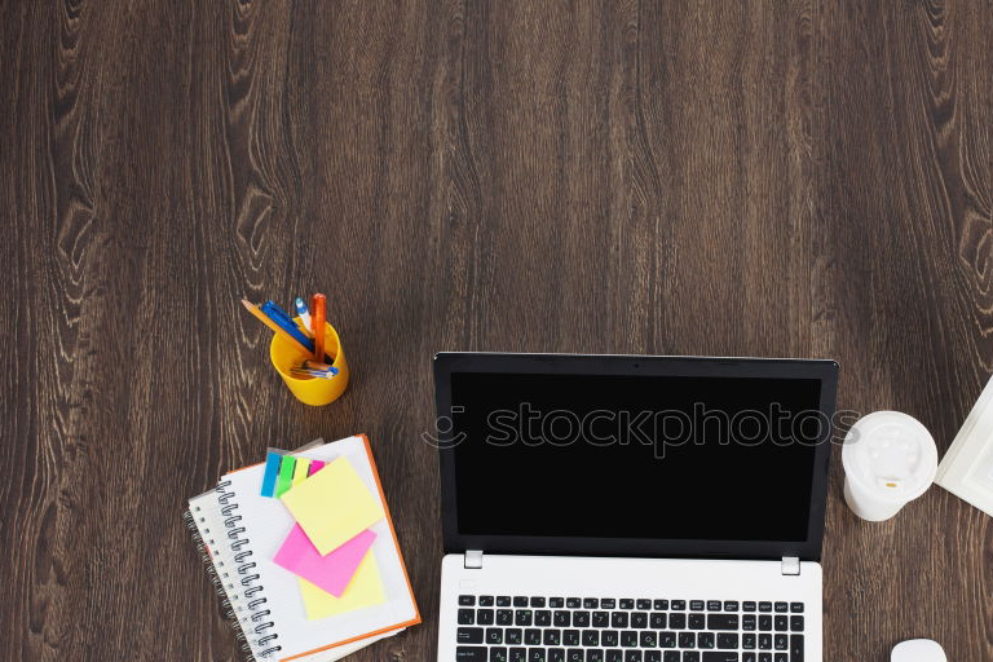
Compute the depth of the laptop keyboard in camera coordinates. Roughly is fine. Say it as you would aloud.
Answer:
One hundred thirty-nine centimetres.
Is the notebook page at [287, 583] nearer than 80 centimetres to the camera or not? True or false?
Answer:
False.
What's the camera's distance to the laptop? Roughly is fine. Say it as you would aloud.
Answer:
One hundred forty centimetres.
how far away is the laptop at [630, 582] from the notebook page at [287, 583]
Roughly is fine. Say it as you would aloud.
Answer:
Thirty-four centimetres.
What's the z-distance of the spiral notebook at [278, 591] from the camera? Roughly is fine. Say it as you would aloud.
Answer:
One hundred forty centimetres.
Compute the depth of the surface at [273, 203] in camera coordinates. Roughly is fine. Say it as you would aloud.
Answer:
One hundred fifty-one centimetres.
